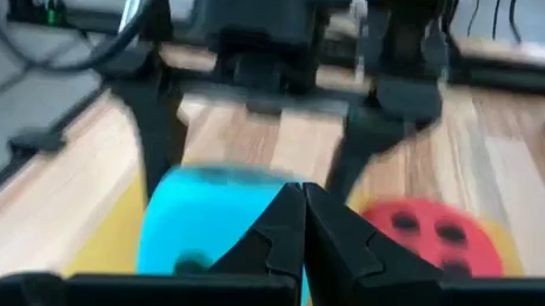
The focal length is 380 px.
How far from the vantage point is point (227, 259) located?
64 millimetres

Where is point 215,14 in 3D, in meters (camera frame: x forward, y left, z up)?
(0.146, 0.022, 0.054)

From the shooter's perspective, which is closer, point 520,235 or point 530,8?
point 520,235

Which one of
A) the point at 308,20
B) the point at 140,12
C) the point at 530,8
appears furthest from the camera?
the point at 530,8

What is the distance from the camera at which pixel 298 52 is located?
0.608 feet

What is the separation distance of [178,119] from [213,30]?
83 millimetres

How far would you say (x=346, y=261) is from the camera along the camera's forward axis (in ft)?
0.21

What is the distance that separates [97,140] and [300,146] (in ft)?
0.71

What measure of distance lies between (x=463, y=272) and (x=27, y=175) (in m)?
0.37

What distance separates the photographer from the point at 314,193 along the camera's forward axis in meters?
0.10

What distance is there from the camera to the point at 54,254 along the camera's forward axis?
0.981 feet

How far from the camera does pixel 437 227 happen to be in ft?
0.74

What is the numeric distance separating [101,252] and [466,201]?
31.5 centimetres

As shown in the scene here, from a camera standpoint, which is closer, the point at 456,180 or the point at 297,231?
the point at 297,231

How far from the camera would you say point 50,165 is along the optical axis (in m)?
0.37

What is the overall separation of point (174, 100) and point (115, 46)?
0.04 m

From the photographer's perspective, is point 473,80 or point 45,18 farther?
point 45,18

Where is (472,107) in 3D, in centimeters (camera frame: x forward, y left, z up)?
(47.2, -24.7, 5.6)

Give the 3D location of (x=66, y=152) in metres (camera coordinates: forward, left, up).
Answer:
(0.390, 0.212, 0.001)

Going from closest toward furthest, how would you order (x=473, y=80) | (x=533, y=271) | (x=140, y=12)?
1. (x=140, y=12)
2. (x=533, y=271)
3. (x=473, y=80)

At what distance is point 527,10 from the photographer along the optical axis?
3.03m

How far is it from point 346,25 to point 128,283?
63.2 centimetres

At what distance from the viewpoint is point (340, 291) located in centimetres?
6.9
